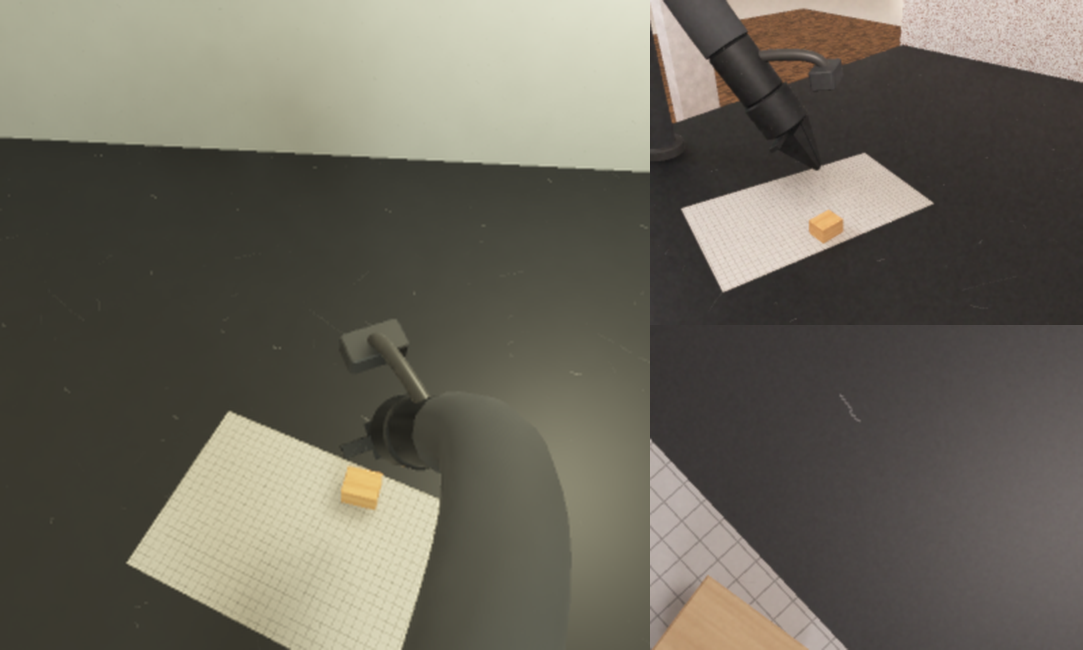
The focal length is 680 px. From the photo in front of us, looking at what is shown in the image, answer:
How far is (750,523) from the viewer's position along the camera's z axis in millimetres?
245

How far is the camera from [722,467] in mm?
247

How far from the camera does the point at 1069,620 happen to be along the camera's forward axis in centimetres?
25.5

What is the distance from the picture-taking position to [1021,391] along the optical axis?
0.269m

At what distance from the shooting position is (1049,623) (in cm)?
25.3

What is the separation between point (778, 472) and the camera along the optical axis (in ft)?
0.819

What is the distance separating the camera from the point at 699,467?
24.6 cm
